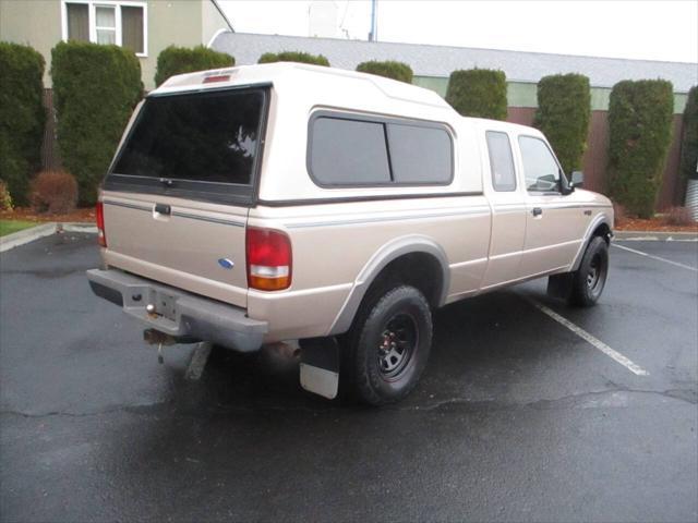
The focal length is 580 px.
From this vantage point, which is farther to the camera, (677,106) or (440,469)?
(677,106)

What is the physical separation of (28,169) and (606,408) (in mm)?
11909

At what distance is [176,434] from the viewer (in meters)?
3.56

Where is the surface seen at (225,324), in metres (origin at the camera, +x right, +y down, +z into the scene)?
(-0.68, 0.34, 3.15)

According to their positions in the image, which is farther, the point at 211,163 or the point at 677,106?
the point at 677,106

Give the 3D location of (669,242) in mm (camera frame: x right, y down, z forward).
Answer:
(6701, -400, 12055)

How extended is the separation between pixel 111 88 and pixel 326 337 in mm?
10047

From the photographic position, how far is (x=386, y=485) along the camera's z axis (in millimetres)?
3141

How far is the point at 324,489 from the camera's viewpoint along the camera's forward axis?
3.07 meters

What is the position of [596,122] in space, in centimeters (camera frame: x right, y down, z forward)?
(649, -365, 1513)

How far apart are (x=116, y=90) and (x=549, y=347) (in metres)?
10.0

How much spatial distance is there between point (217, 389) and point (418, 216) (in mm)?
1917

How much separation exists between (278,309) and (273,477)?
3.03 ft

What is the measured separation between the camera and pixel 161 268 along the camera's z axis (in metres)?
3.66

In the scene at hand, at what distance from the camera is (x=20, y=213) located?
11.4m

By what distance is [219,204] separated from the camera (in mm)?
3246

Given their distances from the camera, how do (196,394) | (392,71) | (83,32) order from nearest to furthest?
(196,394), (392,71), (83,32)

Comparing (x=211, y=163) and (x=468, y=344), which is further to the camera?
(x=468, y=344)

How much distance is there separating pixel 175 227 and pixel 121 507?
1569 mm

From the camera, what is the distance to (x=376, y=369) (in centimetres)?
385

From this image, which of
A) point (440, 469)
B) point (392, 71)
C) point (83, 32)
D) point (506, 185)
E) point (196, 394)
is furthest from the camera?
point (83, 32)

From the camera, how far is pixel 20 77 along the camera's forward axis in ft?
37.4

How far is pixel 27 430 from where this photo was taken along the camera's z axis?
3.52 meters
